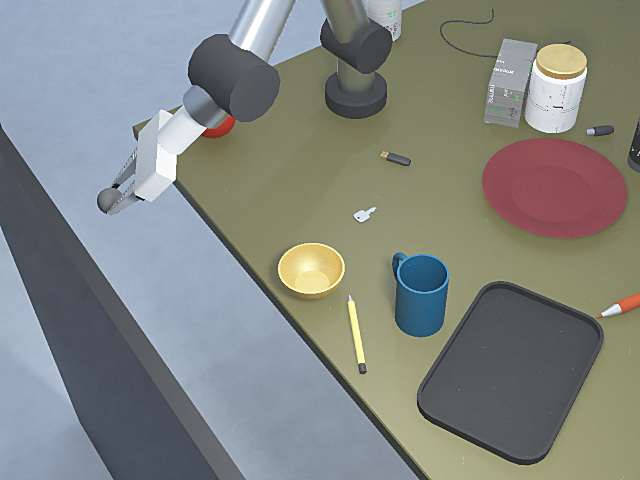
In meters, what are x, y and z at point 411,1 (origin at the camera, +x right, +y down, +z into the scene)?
(0.304, -0.793, 3.141)

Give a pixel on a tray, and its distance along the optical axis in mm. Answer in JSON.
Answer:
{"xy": [511, 372], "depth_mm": 1270}

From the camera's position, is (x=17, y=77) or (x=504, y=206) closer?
(x=504, y=206)

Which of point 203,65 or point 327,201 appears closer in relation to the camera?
point 203,65

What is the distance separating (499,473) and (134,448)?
20.86 inches

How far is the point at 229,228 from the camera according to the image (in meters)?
1.466

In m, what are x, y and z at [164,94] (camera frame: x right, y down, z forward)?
(-0.468, -0.438, 2.845)

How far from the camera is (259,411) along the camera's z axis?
2.091 m

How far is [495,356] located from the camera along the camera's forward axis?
128.8 centimetres

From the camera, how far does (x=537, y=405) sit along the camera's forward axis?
4.050 ft

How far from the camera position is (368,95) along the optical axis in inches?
63.77

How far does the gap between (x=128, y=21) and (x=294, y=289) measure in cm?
203.2

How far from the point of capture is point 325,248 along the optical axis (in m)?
1.384

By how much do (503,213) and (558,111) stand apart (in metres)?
0.228

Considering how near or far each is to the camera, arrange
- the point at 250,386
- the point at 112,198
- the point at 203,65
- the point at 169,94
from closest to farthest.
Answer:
1. the point at 203,65
2. the point at 112,198
3. the point at 250,386
4. the point at 169,94

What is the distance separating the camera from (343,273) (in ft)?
4.418

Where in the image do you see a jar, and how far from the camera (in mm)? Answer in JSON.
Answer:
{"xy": [555, 88], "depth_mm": 1518}

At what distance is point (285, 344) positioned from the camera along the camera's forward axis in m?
2.212

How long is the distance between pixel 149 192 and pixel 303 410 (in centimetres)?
93.2
